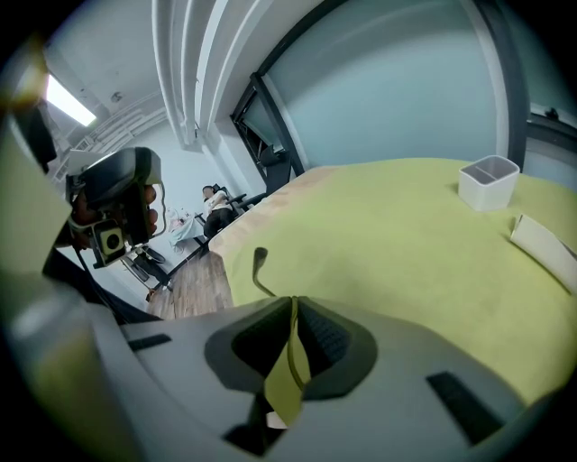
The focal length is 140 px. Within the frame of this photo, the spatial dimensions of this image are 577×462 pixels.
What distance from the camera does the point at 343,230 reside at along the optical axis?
281mm

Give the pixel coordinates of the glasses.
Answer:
(260, 255)

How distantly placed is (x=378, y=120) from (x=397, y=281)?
100.6 centimetres

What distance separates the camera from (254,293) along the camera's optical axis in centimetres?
24.1

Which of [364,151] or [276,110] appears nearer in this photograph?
[364,151]

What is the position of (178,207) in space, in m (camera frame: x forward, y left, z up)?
(2.045, 2.128, 0.386)

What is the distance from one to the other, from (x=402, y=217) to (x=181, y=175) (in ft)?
9.96

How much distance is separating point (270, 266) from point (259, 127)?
206.8 cm

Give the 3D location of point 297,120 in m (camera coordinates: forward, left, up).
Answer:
(1.091, -0.044, 1.024)

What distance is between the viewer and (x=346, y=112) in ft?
2.49

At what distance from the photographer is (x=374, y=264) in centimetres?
18.8

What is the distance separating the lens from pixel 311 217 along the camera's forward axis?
14.83 inches

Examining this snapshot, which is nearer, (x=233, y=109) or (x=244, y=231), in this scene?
(x=244, y=231)

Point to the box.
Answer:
[487, 181]

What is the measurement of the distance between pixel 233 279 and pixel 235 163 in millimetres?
1998

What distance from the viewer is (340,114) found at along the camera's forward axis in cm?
80.0

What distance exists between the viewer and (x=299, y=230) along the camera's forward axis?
0.35 meters

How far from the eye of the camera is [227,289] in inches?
52.83
